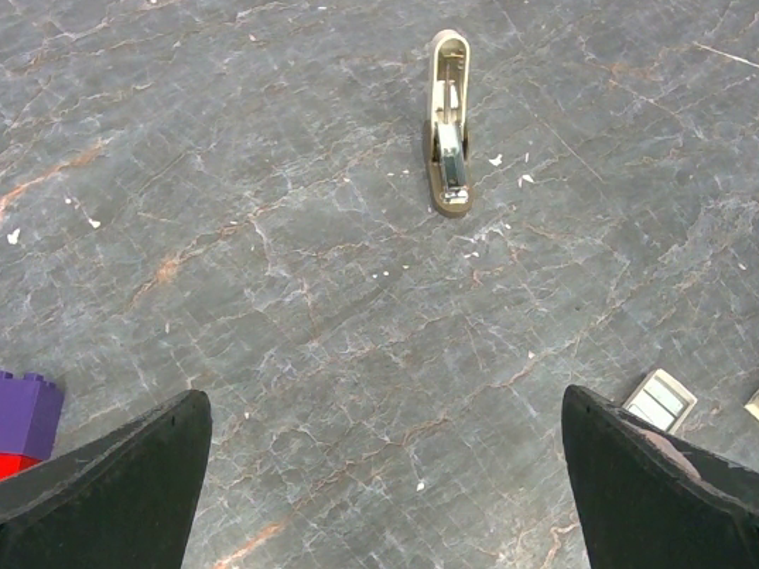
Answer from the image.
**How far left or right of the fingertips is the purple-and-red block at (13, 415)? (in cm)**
left 18.8 cm

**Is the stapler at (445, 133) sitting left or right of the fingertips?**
right

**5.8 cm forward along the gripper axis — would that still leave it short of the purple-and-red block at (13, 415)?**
yes

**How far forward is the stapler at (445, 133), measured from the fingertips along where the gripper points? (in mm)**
269 mm

